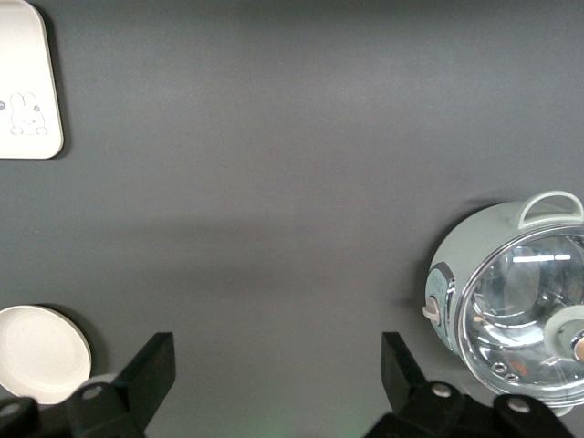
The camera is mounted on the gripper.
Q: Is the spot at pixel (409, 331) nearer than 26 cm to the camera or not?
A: No.
